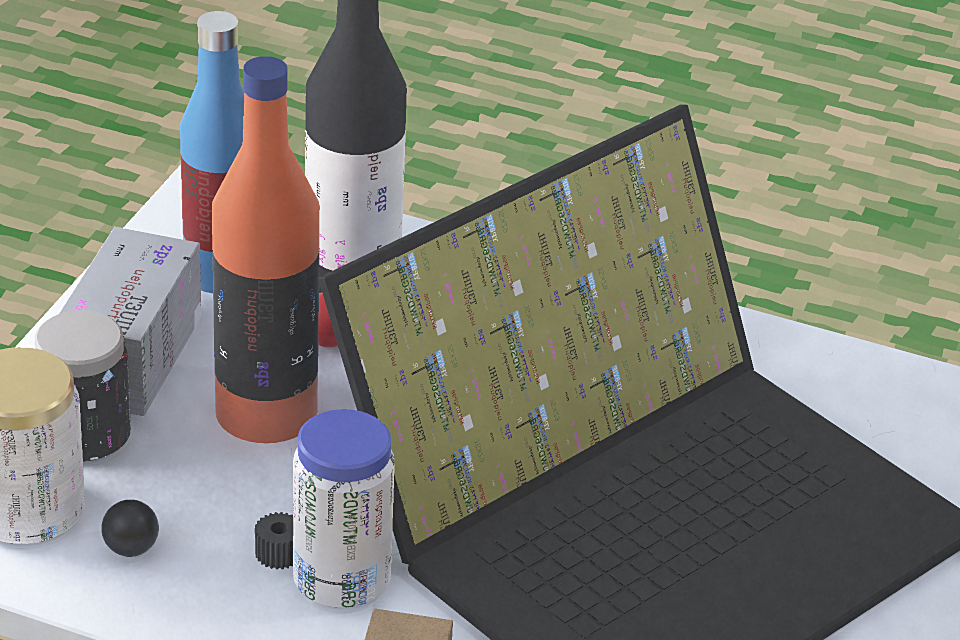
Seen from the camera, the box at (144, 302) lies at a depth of 207 cm.
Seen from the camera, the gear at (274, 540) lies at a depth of 194 cm.
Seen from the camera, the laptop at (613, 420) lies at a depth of 205 cm.
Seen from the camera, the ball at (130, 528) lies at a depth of 193 cm.
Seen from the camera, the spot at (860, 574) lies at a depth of 195 cm.
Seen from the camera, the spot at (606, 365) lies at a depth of 204 cm.
